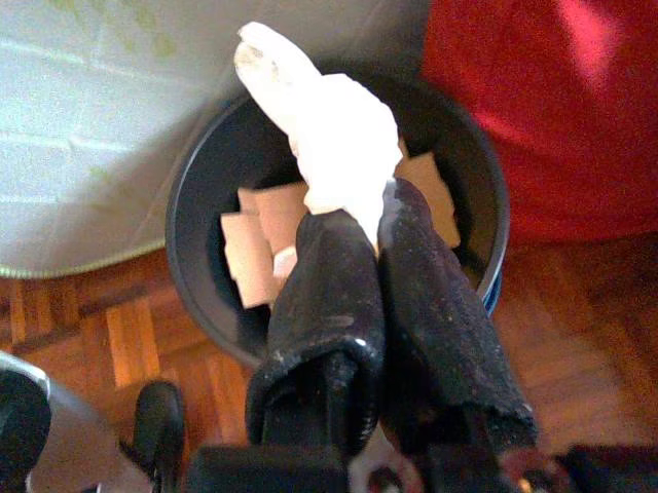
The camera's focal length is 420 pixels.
Operator: The crumpled white tissue is less than 0.055 metres from camera, true? Answer yes or no.
Robot: No.
Operator: I wonder if point (96, 375) is further away from the camera than point (213, 259). Answer yes or no.
Robot: Yes.
